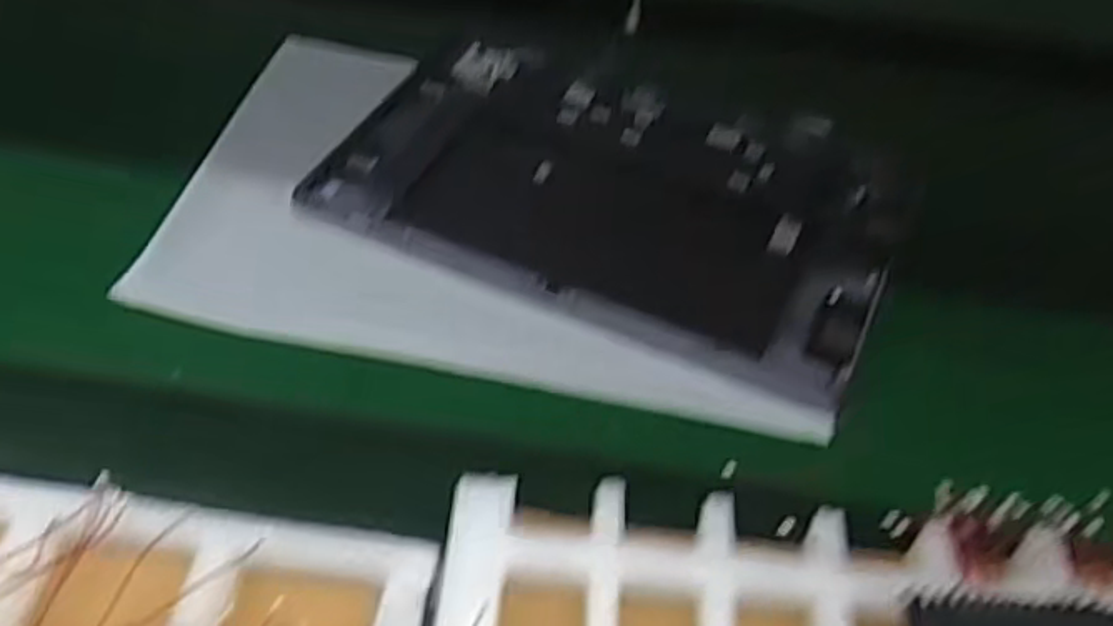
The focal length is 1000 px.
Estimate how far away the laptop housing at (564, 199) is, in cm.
47.3
